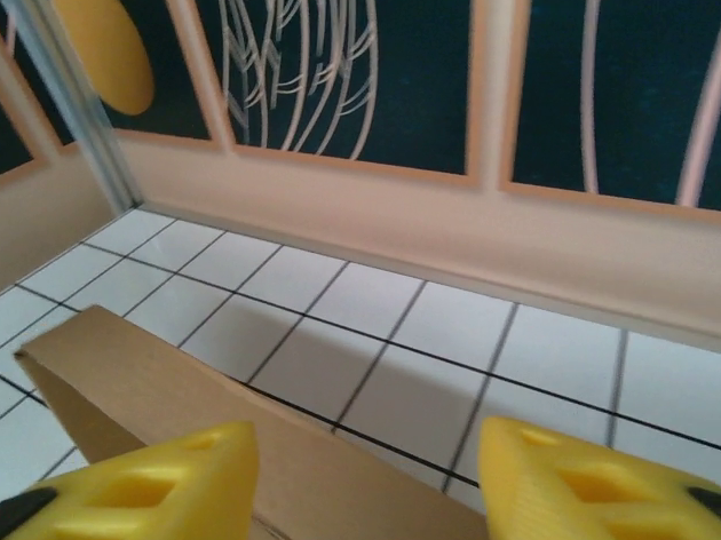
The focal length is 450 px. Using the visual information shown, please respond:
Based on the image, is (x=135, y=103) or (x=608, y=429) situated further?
(x=135, y=103)

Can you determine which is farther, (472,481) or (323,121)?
(323,121)

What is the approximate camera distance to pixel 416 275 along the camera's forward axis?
1.688ft

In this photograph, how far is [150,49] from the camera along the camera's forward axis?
558 mm

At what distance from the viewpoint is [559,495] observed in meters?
0.06

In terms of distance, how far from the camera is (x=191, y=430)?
0.20 metres

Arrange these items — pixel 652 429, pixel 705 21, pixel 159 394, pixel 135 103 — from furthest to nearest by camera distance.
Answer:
pixel 135 103 > pixel 652 429 > pixel 705 21 > pixel 159 394

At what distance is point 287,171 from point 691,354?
1.518 ft

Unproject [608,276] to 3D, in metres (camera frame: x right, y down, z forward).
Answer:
(0.241, 0.006, 0.438)

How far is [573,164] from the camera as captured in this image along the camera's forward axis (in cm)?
39.5

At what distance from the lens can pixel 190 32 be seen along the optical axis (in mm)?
512

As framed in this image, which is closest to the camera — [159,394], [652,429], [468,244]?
[159,394]

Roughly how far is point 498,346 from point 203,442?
1.244 ft

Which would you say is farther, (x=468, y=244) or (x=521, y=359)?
(x=468, y=244)

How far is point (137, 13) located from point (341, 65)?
28.0 centimetres

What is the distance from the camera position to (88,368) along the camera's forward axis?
0.770 feet

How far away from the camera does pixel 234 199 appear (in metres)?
0.65

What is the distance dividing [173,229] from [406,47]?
0.43 meters

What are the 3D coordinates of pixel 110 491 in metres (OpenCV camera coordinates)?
(-0.038, 0.033, 0.067)

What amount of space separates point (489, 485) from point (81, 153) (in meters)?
0.79

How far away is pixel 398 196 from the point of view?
0.51 meters

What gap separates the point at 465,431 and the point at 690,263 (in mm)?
249

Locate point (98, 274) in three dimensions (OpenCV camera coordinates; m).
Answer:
(-0.345, 0.005, 0.590)
